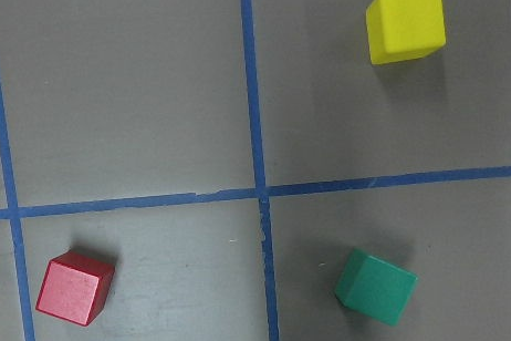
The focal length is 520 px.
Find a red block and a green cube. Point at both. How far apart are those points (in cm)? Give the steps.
Red block: at (77, 280), depth: about 45.0 cm
Green cube: at (373, 288), depth: about 44.4 cm
Offset in the image plane: about 25.5 cm
Depth offset = 45.0 - 44.4 = 0.6 cm
Total distance = sqrt(offset in the image plane^2 + depth offset^2) = sqrt(25.5^2 + 0.6^2) = 25.5 cm
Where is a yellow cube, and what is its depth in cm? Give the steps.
Location: (405, 18)
Edge pixels: (367, 30), (442, 18)
Apparent span = sqrt((442 - 367)^2 + (30 - 18)^2) = 76 px
Physical span: about 6.0 cm
Depth = focal length * physical span / apparent span = 520 * 6.0 / 76 = 41.1 cm
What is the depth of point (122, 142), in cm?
47.4
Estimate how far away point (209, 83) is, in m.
0.462
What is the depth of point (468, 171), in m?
0.471
